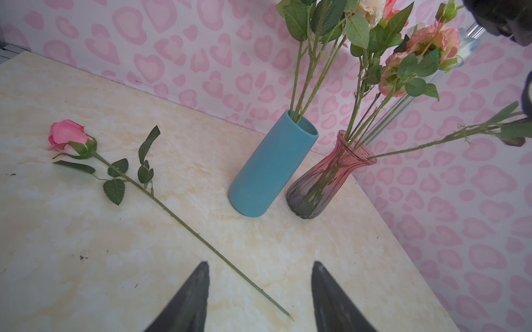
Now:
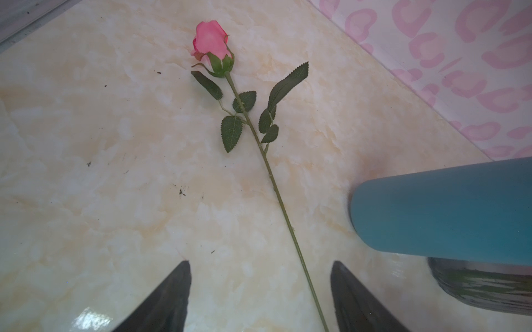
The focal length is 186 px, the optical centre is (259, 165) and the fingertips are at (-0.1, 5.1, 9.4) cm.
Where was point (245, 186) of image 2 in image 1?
[146, 224]
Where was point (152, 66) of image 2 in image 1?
[3, 171]
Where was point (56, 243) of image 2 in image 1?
out of view
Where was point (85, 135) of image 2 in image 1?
out of view
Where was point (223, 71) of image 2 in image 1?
[89, 151]
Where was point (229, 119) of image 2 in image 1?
[109, 182]
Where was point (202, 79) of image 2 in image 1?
[69, 164]
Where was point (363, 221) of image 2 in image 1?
[245, 203]
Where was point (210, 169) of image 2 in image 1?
[106, 227]
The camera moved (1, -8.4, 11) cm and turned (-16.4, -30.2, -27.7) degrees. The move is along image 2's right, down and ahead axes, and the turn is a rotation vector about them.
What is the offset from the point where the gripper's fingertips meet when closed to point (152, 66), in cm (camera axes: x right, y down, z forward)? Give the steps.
Match in image 1: (3, 171)
Lens distortion: small
Corrected for the turn = (3, 171) rotated by (16.4, 30.2, 27.7) degrees = (191, 58)
Shift in x = 191 − 152 = 39 px
Pixels from centre = 191 − 259 = -68 px
Depth = (focal length × move right − pixels from centre × move ahead) / shift = (186 × 1 − (-68) × 11) / 39 = (186 − (-748)) / 39 = 934 / 39 = 23.9 cm
Right of the camera ≈ -13.7 cm
Down from the camera ≈ -11.9 cm
Offset = (right, down, depth) − fingertips = (-13.7, -11.9, 23.9) − (-0.1, 5.1, 9.4) = (-13.6, -17.0, 14.5) cm
Between the fingers? no
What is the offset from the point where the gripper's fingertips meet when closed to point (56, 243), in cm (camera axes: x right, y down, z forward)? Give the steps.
Match in image 1: out of view, so can't triangulate
Estimated depth ≈ 17.6 cm
Right of the camera ≈ -19.2 cm
Down from the camera ≈ 6.9 cm
Offset = (right, down, depth) − fingertips = (-19.2, 6.9, 17.6) − (-0.1, 5.1, 9.4) = (-19.1, 1.8, 8.2) cm
Between the fingers? no
